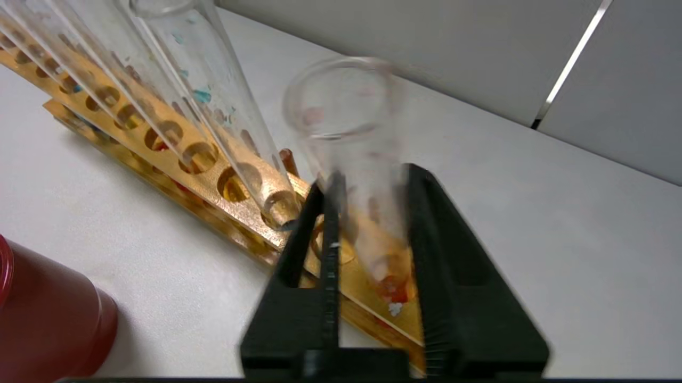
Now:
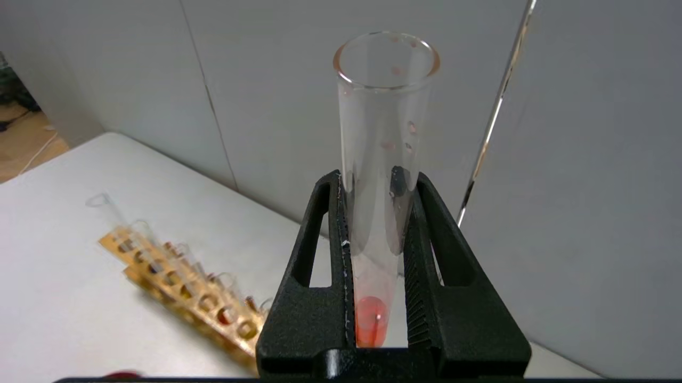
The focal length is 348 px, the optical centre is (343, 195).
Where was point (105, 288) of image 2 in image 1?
[20, 128]
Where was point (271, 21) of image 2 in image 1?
out of view
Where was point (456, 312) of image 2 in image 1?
on the gripper
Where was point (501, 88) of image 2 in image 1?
out of view
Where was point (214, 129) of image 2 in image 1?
out of view
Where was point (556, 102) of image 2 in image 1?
out of view
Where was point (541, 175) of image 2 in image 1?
out of view
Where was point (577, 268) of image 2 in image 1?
out of view
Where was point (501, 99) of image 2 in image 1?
out of view
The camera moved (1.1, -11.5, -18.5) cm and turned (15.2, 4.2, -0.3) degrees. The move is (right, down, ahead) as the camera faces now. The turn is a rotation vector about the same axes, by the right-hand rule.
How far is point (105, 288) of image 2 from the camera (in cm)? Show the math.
In image 1: (20, 128)
Lens distortion: small
With the camera's turn undone = (20, 128) rotated by (-15.2, -4.2, 0.3) degrees = (-25, 218)
Shift in x = -25 − 105 = -130 px
Pixels from centre = -25 − 343 = -368 px
Depth = (focal length × move right − pixels from centre × move ahead) / shift = (348 × 1.1 − (-368) × (-18.5)) / (-130) = (382.8 − 6808) / (-130) = -6425.2 / (-130) = 49.4 cm
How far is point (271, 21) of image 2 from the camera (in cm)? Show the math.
In image 1: out of view, so can't triangulate
Estimated depth ≈ 36.8 cm
